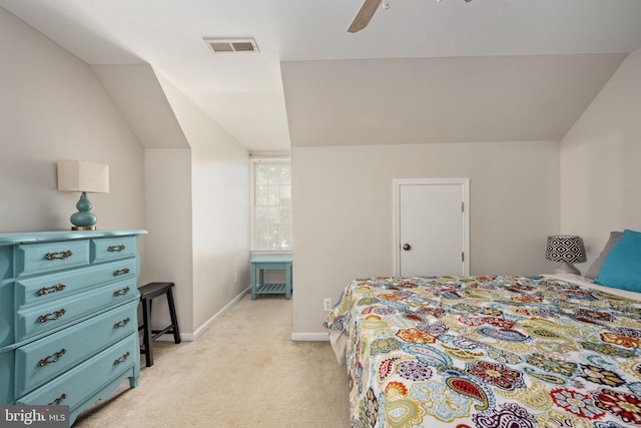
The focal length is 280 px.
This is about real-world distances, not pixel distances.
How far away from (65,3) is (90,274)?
64.1 inches

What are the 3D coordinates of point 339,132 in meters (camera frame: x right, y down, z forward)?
(0.19, -0.82, 2.83)

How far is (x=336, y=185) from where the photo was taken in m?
2.96

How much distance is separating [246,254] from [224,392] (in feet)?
9.68

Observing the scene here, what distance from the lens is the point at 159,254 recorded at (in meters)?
2.97

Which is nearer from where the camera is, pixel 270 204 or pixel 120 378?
pixel 120 378

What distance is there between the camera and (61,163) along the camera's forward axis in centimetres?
196

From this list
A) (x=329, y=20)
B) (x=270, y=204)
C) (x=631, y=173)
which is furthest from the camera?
(x=270, y=204)

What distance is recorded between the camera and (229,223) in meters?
4.13

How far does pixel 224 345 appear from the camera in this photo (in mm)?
2832

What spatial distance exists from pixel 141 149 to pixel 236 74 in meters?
1.36

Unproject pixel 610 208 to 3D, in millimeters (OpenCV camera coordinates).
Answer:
(2408, -42, 2328)

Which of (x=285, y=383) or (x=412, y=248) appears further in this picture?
(x=412, y=248)

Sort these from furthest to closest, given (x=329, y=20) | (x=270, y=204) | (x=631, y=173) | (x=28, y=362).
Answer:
(x=270, y=204)
(x=631, y=173)
(x=329, y=20)
(x=28, y=362)

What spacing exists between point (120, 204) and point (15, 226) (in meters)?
0.88

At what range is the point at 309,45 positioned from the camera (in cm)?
206

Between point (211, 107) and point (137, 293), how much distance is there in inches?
82.7

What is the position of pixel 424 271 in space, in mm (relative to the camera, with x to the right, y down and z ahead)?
(1087, 599, 2939)

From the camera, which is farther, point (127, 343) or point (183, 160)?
point (183, 160)

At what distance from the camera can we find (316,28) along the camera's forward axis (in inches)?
73.8

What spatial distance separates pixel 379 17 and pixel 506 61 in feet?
4.05

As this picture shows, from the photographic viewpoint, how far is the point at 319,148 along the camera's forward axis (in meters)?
2.96

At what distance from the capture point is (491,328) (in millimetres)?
1297
